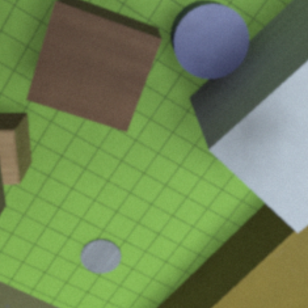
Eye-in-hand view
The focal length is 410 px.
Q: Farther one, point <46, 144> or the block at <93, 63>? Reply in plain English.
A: Between point <46, 144> and the block at <93, 63>, the greater distance from the camera belongs to point <46, 144>.
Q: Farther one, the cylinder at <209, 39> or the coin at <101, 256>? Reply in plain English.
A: Between the cylinder at <209, 39> and the coin at <101, 256>, the greater distance from the camera belongs to the coin.
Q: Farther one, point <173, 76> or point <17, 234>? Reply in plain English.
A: Between point <173, 76> and point <17, 234>, the greater distance from the camera belongs to point <17, 234>.
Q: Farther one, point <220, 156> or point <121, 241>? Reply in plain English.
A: Between point <220, 156> and point <121, 241>, the greater distance from the camera belongs to point <121, 241>.
